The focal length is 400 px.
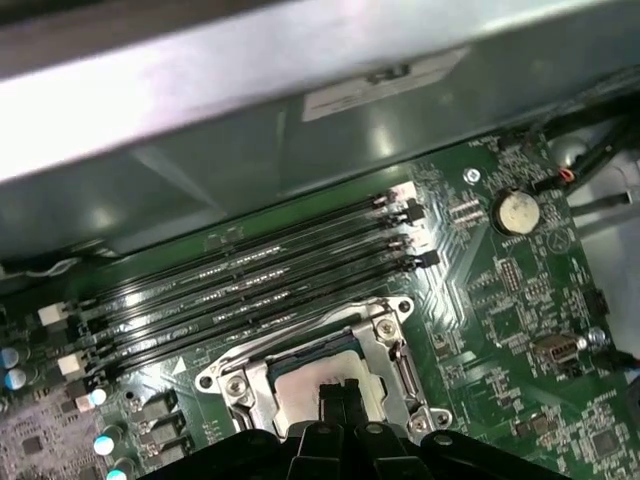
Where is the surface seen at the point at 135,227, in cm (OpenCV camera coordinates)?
(-6.3, -0.6, 13.6)

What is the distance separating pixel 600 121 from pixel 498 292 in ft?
0.377

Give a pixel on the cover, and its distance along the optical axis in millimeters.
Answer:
(377, 354), 174 millimeters

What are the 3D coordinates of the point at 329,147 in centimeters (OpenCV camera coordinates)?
(0.3, -2.6, 10.8)

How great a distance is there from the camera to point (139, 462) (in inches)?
6.61

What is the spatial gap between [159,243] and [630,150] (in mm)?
250

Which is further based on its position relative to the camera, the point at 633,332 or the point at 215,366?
the point at 633,332

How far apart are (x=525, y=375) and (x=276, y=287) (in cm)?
12.7

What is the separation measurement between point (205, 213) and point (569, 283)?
0.174m

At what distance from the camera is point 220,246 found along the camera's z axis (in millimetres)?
172

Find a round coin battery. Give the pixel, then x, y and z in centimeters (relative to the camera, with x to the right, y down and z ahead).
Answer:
(518, 211), at (9.3, -1.5, 18.4)

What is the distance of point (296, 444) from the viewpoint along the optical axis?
0.103 m

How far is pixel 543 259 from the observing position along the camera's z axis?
0.192 m

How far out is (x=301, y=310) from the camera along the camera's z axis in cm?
17.6

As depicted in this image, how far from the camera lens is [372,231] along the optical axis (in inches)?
7.02

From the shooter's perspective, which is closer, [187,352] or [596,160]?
[187,352]

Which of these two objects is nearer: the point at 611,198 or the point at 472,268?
the point at 472,268

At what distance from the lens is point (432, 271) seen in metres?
0.185

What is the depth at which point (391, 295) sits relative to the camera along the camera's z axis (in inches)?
7.15
